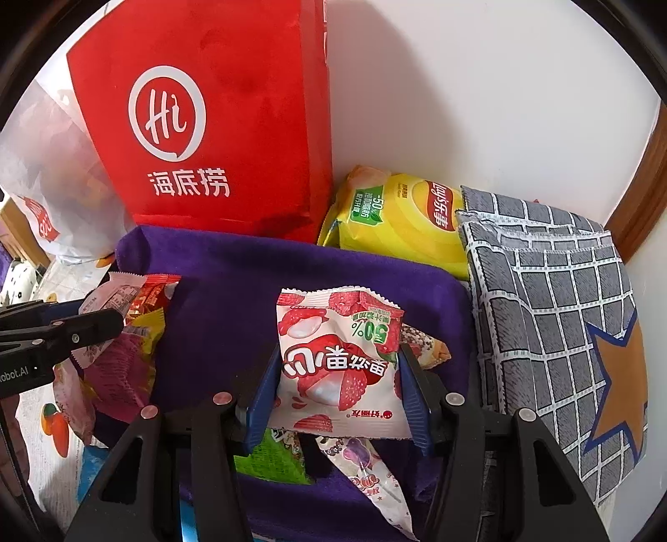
Of the surface at column 264, row 183 and the surface at column 328, row 282, nearest the camera position is the surface at column 264, row 183.
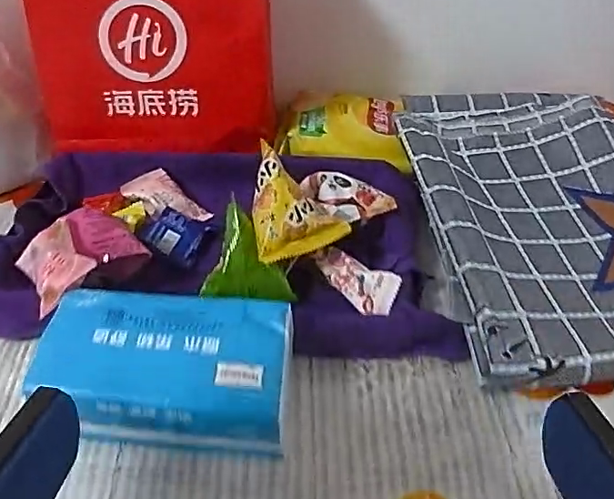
Of the surface at column 572, row 69 and the surface at column 115, row 218, nearest the camera position is the surface at column 115, row 218.
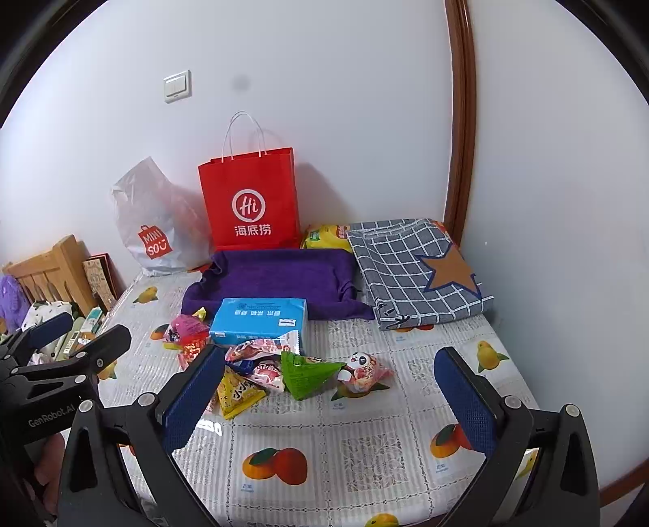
Of the surface at column 334, row 149 and the surface at column 523, row 257, nearest the camera position is the surface at column 523, row 257.
